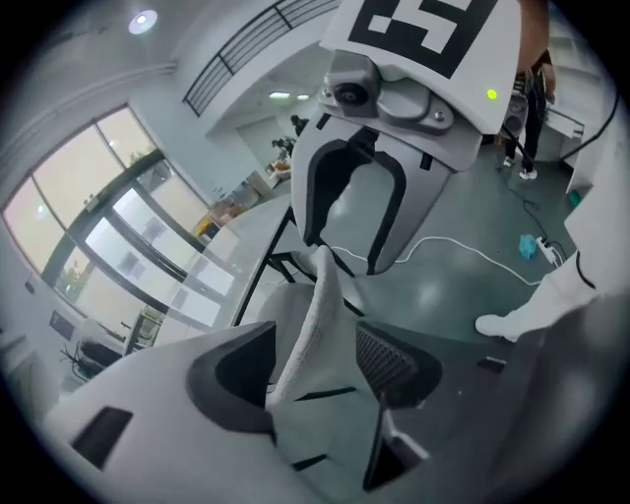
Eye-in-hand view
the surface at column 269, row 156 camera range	5.0 m
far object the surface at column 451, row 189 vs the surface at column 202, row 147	the surface at column 202, row 147
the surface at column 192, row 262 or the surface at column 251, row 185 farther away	the surface at column 251, row 185
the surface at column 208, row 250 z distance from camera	0.8 m
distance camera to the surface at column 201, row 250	3.1 m
